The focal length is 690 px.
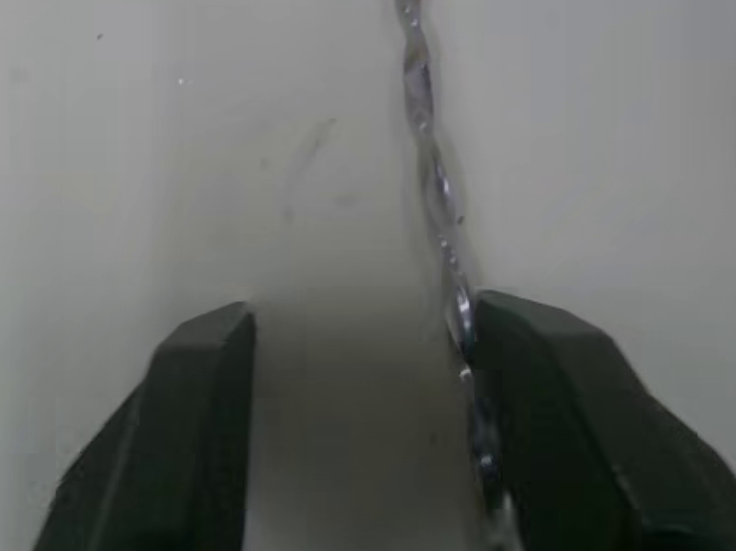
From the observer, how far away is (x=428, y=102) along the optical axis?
11.6 centimetres

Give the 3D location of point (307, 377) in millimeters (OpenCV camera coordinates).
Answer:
(-9, 15, 101)

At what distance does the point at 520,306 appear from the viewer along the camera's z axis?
92mm

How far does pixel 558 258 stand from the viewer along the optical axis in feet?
0.354

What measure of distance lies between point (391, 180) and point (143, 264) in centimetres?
4.2

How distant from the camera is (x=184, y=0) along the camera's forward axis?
12.1 centimetres

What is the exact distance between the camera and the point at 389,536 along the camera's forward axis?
0.093 m

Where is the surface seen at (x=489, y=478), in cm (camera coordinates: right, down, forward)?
(1.6, 2.7, 9.5)

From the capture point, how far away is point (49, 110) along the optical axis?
0.114 metres

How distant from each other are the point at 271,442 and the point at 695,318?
0.216ft

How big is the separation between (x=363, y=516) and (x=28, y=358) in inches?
2.18

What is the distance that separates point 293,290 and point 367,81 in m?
0.039

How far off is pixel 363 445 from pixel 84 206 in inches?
2.31

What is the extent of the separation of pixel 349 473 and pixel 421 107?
0.060 m

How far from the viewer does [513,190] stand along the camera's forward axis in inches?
4.38

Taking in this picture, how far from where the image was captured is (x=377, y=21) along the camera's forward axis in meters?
0.120

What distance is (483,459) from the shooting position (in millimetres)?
96

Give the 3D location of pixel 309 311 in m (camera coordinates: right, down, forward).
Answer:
(-0.009, 0.005, 0.104)
